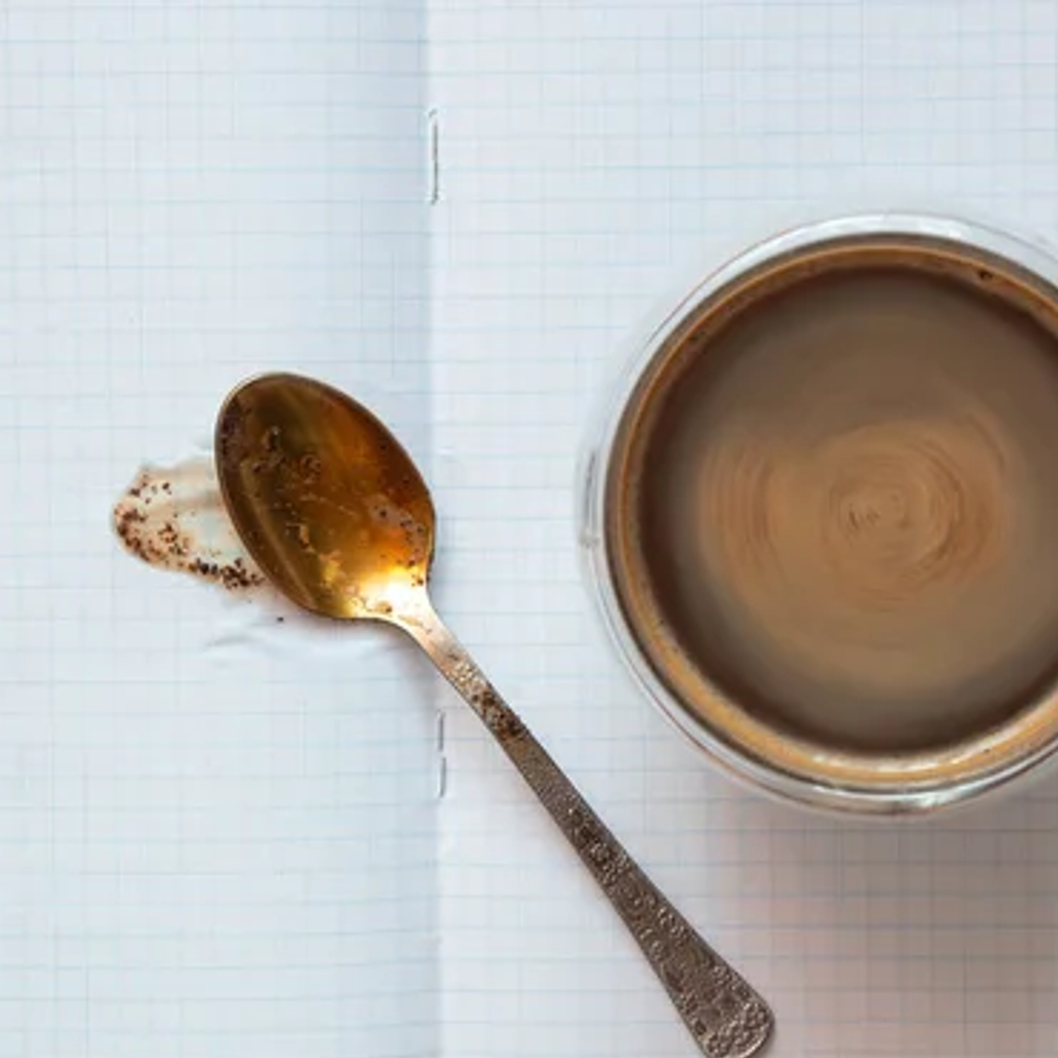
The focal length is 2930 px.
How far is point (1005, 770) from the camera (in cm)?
41.7
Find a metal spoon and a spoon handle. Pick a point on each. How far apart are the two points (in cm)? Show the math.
Metal spoon: at (381, 570), depth ≈ 44.6 cm
Spoon handle: at (616, 870), depth ≈ 44.5 cm
Difference in the image plane ≈ 5.8 cm
Depth difference = 44.6 - 44.5 = 0.1 cm
Total distance = sqrt(difference in the image plane^2 + depth difference^2) = sqrt(5.8^2 + 0.1^2) = 5.8 cm
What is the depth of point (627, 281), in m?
0.448
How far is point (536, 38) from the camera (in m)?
0.448
